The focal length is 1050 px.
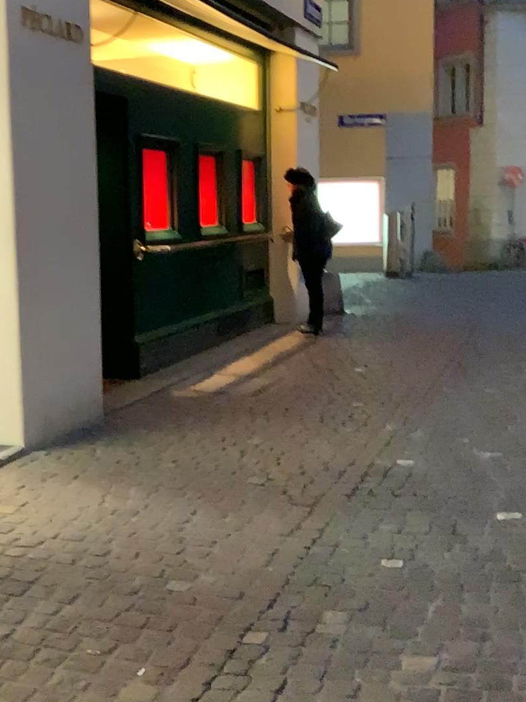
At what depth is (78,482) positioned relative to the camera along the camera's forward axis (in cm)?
476

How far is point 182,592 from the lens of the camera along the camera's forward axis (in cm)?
356

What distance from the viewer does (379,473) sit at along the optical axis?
4.91m

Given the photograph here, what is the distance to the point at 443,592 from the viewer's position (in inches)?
137

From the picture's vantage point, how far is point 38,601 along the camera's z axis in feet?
11.3

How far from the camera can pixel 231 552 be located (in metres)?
3.95

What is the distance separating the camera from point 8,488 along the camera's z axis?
4630 millimetres

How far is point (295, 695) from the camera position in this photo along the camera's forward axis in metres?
2.82
